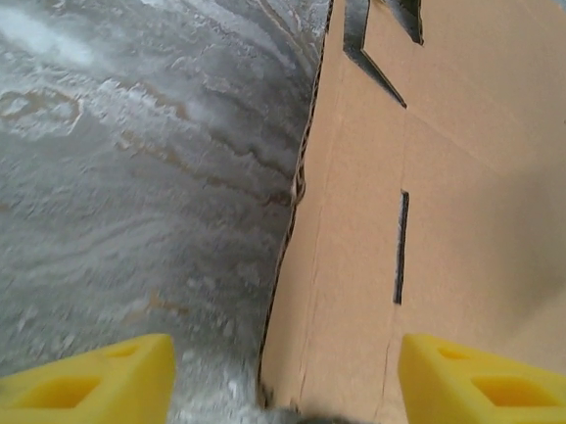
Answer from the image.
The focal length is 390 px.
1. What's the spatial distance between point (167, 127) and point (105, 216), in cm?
3.9 cm
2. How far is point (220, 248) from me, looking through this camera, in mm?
137 mm
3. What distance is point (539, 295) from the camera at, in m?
0.252 m
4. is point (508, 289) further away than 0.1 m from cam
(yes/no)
yes
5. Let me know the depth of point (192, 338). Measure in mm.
124 mm
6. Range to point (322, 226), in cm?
15.8 cm
